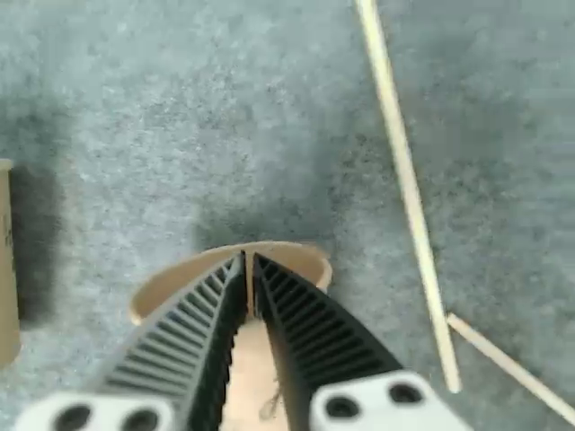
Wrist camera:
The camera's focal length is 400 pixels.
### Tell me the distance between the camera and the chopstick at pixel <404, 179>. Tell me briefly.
Looks like 18.1 cm.

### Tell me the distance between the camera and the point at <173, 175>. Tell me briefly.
Looks like 18.9 cm.

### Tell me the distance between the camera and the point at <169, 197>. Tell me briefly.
Looks like 18.9 cm.

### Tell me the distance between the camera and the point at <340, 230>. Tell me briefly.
Looks like 18.5 cm.

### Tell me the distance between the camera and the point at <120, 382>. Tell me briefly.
Looks like 8.2 cm.

